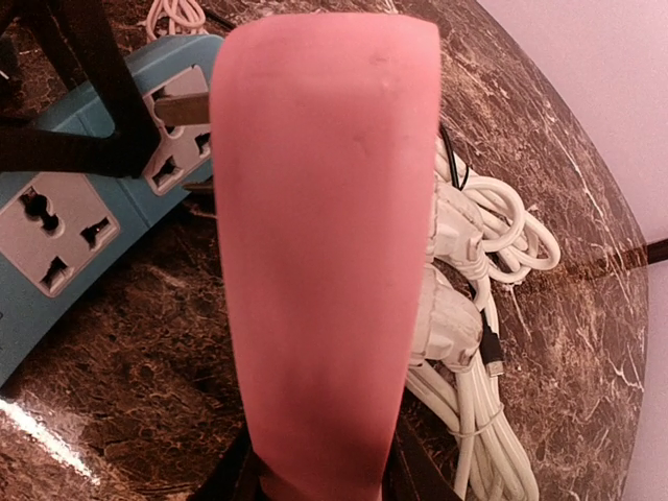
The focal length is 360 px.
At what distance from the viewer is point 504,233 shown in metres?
0.18

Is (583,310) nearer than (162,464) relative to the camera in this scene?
No

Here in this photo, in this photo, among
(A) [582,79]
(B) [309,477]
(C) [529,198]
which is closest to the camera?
(B) [309,477]

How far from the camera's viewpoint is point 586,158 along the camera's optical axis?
1.283ft

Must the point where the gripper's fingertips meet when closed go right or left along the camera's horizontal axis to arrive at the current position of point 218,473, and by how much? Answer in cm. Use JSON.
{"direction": "left", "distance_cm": 2.3}

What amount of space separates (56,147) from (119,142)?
19mm

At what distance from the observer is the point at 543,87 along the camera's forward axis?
0.38 m

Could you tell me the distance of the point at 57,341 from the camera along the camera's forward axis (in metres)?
0.11

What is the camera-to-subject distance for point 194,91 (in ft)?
0.33

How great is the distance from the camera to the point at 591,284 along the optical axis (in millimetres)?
304

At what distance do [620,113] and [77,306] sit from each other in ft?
2.16

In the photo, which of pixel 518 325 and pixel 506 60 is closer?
pixel 518 325

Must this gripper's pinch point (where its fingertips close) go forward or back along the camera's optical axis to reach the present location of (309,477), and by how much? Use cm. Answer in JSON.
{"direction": "back", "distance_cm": 2.2}

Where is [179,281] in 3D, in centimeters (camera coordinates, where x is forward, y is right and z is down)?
(13.7, -5.9, 1.2)

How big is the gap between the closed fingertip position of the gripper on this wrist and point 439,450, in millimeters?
118

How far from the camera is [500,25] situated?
380 millimetres

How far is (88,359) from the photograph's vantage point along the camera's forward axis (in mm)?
113

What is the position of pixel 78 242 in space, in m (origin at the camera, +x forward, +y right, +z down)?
(0.089, -0.073, -0.003)

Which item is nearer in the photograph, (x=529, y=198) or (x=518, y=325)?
(x=518, y=325)

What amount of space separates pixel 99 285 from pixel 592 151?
0.59 m

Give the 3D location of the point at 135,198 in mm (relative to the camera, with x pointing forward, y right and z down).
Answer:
(99, -58, -16)

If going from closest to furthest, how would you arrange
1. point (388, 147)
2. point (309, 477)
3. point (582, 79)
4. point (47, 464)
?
1. point (388, 147)
2. point (309, 477)
3. point (47, 464)
4. point (582, 79)

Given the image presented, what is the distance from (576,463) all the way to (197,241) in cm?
36.3

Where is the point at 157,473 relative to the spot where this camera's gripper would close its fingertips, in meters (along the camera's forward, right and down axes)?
(0.019, -0.067, 0.036)

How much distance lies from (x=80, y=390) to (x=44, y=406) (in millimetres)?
18

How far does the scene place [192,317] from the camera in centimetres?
13.6

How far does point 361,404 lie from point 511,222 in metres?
0.15
